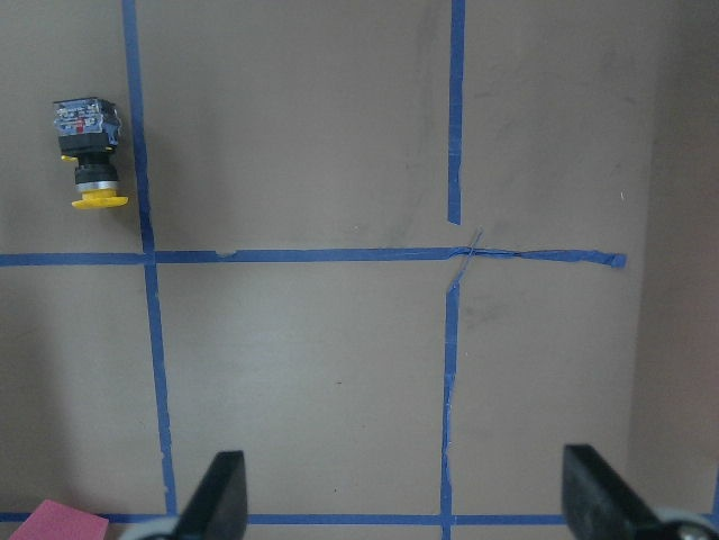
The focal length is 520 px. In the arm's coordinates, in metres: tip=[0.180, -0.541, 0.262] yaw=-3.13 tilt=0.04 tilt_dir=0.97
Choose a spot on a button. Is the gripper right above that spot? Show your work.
Button: pixel (87, 153)
Spot straight below the gripper: (386, 300)
Error right in the image ≈ -0.213 m
Error up in the image ≈ 0.118 m
Image right, in the arm's axes = (cos(yaw), sin(yaw)) = (cos(-3.13), sin(-3.13)) = (-1.000, -0.012)
Image up, in the arm's axes = (-sin(yaw), cos(yaw)) = (0.012, -1.000)
Move = error right × image right + error up × image up = -0.213 × (-1.000, -0.012) + 0.118 × (0.012, -1.000) = (0.214, -0.115) m
Target = tip + move = (0.180, -0.541) + (0.214, -0.115) = (0.394, -0.656) m
Distance to move = √(0.214² + (-0.115)²) = 0.243 m
Lined up (within 0.02 m)? 0.243 ≥ 0.02, so no
